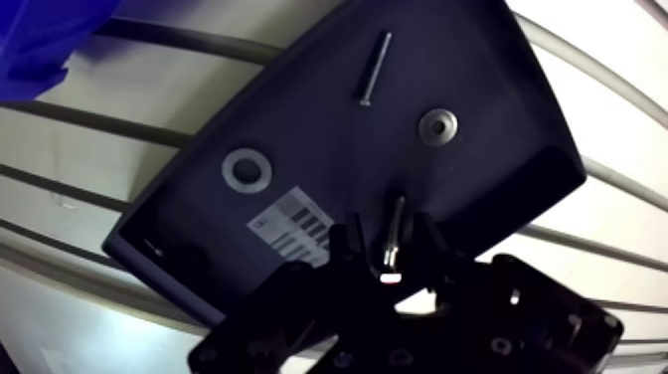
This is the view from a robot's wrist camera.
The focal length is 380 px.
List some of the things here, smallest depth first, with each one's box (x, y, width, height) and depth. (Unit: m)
1. blue plastic bin: [0, 0, 119, 100]; 0.090 m
2. metal bolt: [360, 32, 33, 74]; 0.152 m
3. black plastic tray: [104, 0, 480, 325]; 0.157 m
4. metal flanged nut: [418, 108, 40, 38]; 0.163 m
5. metal flanged nut: [222, 148, 50, 46]; 0.175 m
6. metal bolt: [383, 197, 23, 76]; 0.186 m

